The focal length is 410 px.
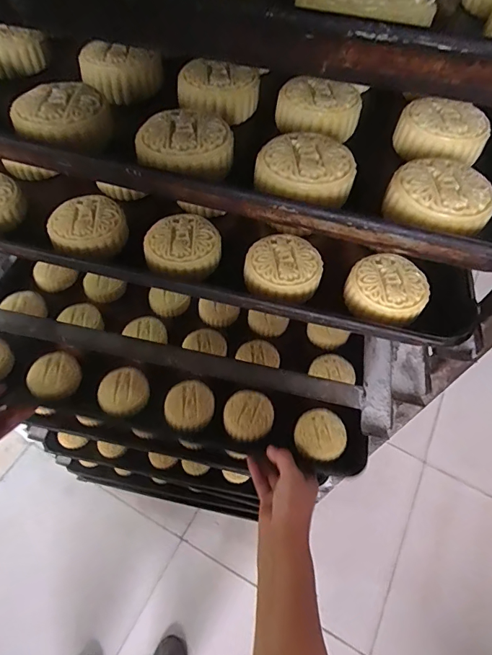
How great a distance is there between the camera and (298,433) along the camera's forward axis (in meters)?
0.557

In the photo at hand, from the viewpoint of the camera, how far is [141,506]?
1295mm

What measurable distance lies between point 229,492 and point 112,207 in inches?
29.62

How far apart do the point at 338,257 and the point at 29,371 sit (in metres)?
0.441

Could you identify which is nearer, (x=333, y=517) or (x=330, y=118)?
(x=330, y=118)

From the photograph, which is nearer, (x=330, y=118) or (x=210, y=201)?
(x=210, y=201)

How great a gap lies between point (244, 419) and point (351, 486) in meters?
0.980

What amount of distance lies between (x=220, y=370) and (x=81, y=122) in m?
0.328

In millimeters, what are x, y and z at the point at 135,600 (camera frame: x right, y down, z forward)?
(-311, 767, 1166)

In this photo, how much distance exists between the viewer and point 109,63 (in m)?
0.332

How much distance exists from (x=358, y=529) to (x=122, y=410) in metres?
1.062

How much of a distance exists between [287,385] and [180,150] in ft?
1.109

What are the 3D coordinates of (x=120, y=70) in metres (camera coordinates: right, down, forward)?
(-0.102, -0.209, 0.333)

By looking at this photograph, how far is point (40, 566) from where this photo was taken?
1.225m

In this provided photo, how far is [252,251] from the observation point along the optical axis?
0.360 meters

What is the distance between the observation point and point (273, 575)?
0.421 meters

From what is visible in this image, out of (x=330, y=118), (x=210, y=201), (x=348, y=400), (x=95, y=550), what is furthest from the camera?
(x=95, y=550)

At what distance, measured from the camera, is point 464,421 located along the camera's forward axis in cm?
149.7

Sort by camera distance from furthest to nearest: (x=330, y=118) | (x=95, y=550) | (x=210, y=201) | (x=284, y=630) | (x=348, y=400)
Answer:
(x=95, y=550), (x=348, y=400), (x=284, y=630), (x=330, y=118), (x=210, y=201)

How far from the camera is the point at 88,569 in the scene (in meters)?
1.226

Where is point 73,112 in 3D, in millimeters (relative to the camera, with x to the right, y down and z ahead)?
(-118, -147, 281)

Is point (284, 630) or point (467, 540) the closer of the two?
point (284, 630)

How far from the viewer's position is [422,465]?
1.443 metres
